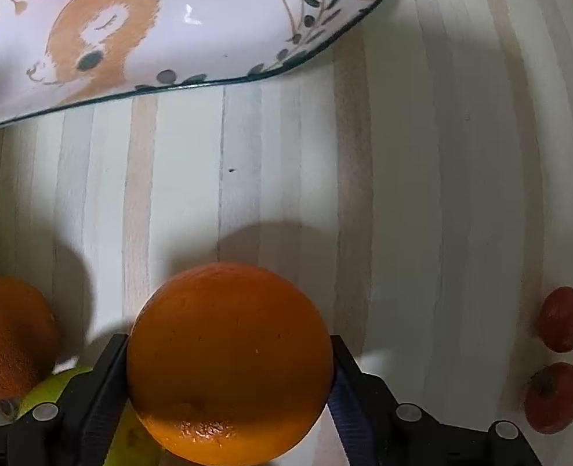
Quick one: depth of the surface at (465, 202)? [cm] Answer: around 12.8 cm
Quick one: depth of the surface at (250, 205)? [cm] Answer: around 13.3 cm
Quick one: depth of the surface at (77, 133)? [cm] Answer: around 13.7 cm
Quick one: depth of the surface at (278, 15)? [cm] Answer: around 12.5 cm
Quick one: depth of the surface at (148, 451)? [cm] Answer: around 10.1 cm
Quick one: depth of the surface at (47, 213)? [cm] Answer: around 13.7 cm
